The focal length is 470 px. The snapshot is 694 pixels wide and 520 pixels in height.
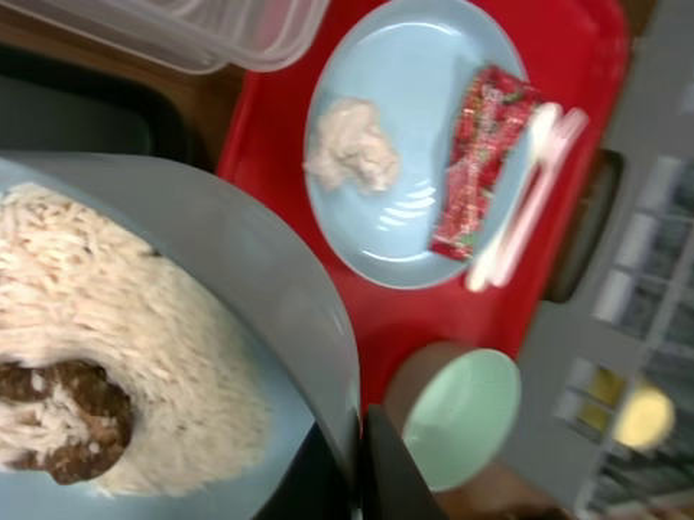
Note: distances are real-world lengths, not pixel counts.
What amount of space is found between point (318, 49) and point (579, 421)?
364 mm

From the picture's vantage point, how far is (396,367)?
367 millimetres

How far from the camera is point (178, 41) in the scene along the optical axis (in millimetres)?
226

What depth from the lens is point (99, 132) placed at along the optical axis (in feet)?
0.744

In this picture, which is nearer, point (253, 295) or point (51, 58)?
point (253, 295)

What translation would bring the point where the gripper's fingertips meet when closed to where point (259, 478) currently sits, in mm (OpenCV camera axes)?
(-24, 24, 28)

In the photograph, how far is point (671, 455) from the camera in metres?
0.557

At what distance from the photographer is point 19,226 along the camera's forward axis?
0.103m

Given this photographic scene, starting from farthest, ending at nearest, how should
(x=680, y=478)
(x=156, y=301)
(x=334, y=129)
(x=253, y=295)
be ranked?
1. (x=680, y=478)
2. (x=334, y=129)
3. (x=156, y=301)
4. (x=253, y=295)

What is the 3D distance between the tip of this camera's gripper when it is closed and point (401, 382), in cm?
26.4

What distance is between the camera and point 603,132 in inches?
16.98

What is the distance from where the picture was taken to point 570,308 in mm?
424

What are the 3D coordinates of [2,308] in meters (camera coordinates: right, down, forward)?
(-0.076, 0.011, 0.104)

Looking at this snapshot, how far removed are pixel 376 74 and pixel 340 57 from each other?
0.109 ft

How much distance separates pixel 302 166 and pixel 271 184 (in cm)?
2.2

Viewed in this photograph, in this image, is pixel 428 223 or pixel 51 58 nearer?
pixel 51 58

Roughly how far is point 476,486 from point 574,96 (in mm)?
381

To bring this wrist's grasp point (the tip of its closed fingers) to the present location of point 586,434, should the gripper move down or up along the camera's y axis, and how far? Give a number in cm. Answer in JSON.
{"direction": "down", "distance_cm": 11.5}

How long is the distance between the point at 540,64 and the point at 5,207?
1.210 feet

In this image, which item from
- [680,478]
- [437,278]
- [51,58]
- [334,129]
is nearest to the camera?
[51,58]

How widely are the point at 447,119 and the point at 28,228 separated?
275 mm

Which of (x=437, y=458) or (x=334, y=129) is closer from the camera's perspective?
(x=334, y=129)

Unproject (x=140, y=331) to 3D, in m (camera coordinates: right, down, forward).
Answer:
(-0.048, 0.017, 0.110)

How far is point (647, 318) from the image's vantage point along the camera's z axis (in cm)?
37.6

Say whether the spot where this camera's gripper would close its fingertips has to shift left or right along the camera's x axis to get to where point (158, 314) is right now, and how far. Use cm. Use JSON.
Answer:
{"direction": "left", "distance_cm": 4.5}

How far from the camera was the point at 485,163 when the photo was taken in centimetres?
33.8

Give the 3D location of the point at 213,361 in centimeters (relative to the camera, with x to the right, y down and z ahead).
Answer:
(-3.2, 2.5, 11.4)
